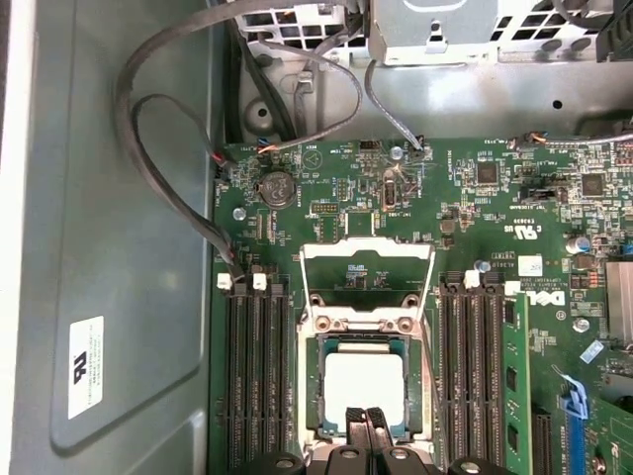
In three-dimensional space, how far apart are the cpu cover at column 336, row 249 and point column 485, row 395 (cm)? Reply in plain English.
The cpu cover at column 336, row 249 and point column 485, row 395 sit about 12.1 cm from each other.

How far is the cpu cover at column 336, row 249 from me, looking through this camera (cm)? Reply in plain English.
The cpu cover at column 336, row 249 has a depth from the camera of 17.9 cm.

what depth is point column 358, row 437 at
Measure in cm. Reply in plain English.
The depth of point column 358, row 437 is 12.7 cm.

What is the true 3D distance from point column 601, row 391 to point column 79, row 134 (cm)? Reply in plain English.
The 3D distance between point column 601, row 391 and point column 79, row 134 comes to 25.3 cm.

